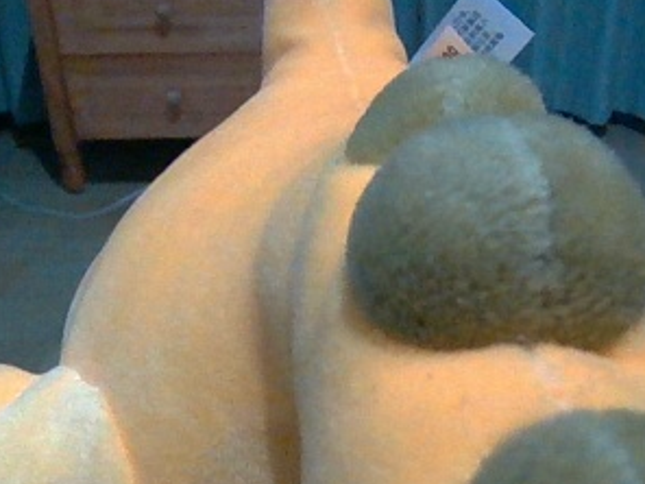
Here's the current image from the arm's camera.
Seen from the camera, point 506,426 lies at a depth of 6 centimeters.
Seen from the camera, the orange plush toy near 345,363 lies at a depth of 7 centimeters.
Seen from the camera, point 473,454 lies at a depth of 6 centimeters.
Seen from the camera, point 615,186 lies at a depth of 7 centimeters.
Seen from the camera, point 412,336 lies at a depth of 7 centimeters.
